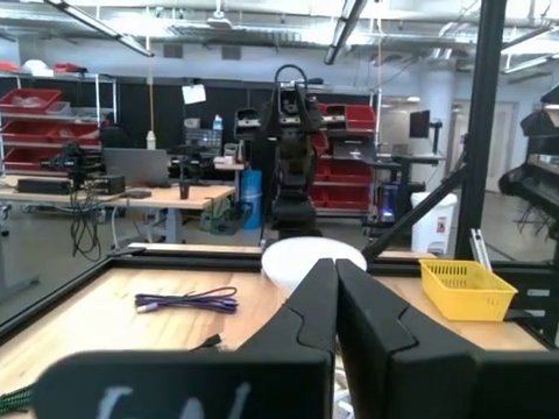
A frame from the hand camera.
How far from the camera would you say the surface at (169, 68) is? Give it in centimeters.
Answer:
498 centimeters
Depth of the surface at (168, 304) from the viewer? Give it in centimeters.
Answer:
62 centimeters
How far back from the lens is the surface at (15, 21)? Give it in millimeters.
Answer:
4697 millimeters
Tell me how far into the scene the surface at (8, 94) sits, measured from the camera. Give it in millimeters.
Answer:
4494 millimeters
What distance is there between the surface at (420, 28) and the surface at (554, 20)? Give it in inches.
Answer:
58 inches
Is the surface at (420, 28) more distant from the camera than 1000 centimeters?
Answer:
no
